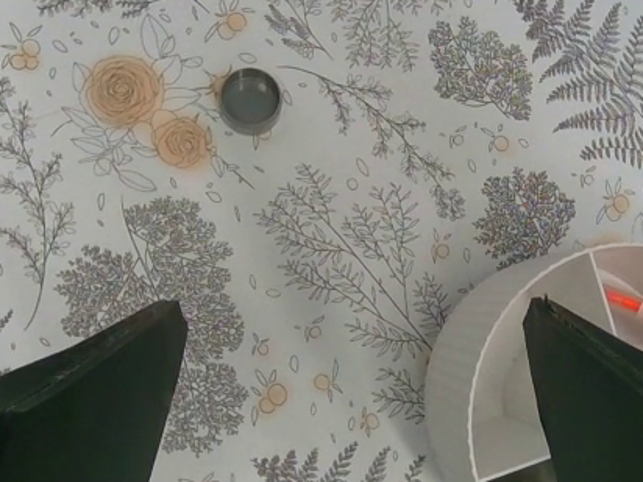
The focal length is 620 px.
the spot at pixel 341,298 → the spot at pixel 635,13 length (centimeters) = 25.6
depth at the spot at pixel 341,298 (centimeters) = 33.0
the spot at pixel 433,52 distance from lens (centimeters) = 34.9
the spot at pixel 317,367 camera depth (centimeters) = 32.5
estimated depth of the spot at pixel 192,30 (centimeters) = 33.6
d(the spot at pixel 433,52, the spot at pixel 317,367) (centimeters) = 18.9
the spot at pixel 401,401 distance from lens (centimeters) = 32.8
